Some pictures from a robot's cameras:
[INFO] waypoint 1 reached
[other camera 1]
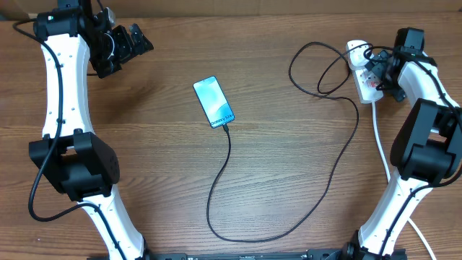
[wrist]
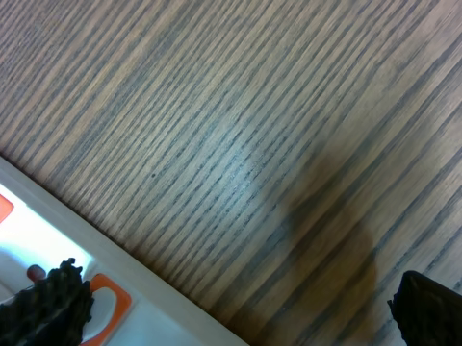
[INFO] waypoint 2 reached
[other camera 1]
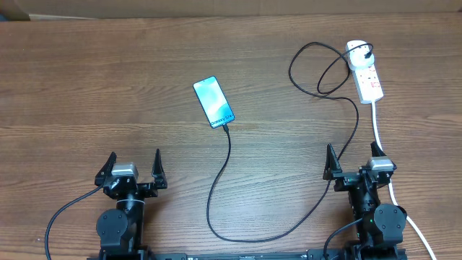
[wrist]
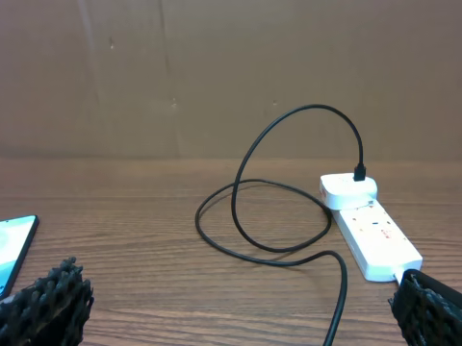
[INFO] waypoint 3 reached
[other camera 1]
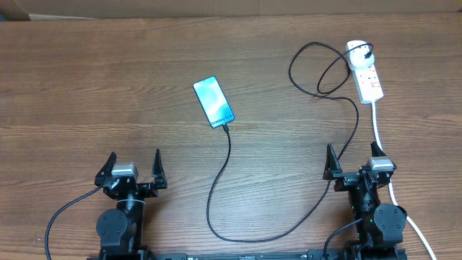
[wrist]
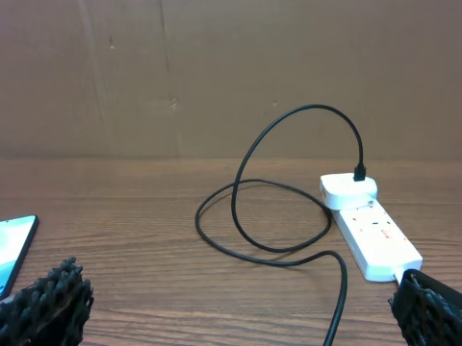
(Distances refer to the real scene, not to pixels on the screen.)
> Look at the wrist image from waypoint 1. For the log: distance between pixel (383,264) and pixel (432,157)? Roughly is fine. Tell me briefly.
It comes to 41 millimeters.
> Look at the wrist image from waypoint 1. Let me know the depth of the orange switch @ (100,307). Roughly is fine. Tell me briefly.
105 millimeters or so.
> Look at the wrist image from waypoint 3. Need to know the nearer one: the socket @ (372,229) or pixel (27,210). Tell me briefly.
I'd say the socket @ (372,229).
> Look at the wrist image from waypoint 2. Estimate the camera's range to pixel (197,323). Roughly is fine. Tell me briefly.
Roughly 294 millimeters from the viewpoint.
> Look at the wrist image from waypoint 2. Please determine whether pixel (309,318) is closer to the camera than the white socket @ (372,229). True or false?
True.
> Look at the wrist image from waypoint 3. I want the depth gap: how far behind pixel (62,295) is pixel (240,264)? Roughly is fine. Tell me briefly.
Pixel (240,264) is 276 millimeters farther back.
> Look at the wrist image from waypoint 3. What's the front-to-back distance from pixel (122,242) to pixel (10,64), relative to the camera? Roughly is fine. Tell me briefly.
Close to 202 millimeters.
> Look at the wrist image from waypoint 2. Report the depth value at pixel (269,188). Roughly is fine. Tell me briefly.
It's roughly 514 millimeters from the lens.
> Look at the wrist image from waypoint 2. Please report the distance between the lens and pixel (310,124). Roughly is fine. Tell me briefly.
Estimated at 590 millimeters.
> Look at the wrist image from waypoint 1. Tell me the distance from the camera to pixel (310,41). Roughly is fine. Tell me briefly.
Its depth is about 114 millimeters.
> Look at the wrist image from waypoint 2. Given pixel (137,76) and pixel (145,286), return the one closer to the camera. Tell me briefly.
The nearer one is pixel (145,286).
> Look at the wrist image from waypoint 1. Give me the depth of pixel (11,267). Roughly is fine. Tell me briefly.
108 millimeters.
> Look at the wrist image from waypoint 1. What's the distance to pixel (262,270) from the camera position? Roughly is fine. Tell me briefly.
Its depth is about 115 millimeters.
